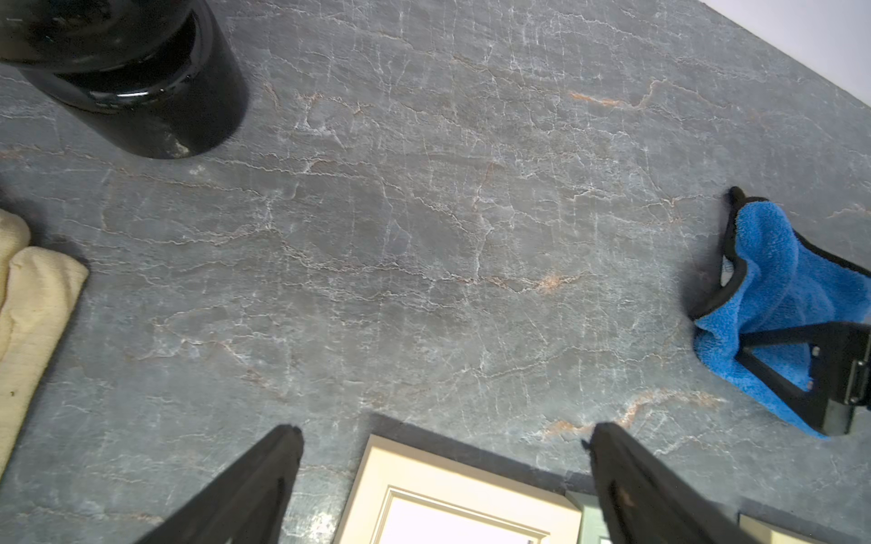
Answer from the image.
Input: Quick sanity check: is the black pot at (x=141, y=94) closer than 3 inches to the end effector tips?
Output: No.
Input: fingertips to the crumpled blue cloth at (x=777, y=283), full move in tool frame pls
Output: 11.4 inches right, 1.5 inches down, 6.4 inches forward.
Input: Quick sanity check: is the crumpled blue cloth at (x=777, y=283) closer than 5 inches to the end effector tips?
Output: No.
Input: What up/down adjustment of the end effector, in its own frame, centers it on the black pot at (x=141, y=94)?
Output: 3.6 inches up.
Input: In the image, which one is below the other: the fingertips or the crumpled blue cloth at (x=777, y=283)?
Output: The fingertips.
